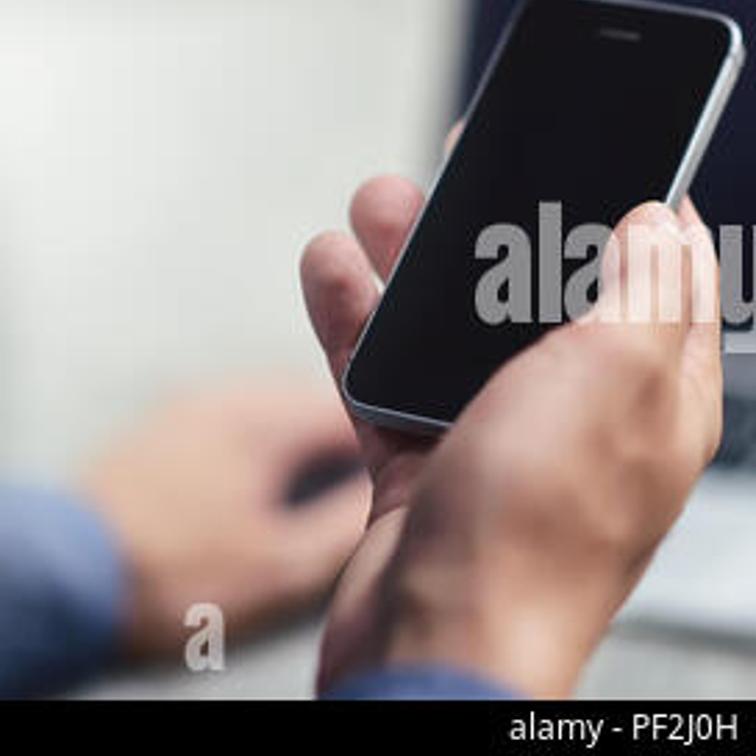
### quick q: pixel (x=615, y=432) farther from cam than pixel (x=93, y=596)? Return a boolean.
false

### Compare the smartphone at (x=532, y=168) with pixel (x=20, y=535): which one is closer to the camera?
the smartphone at (x=532, y=168)

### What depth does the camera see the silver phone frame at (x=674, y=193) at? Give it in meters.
0.648 m

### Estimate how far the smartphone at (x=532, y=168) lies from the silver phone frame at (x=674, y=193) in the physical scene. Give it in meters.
0.039 m

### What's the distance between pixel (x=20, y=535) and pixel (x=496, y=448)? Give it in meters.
0.456 m

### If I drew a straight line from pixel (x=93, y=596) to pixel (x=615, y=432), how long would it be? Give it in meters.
0.456 m

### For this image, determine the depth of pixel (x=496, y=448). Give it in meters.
0.571 m

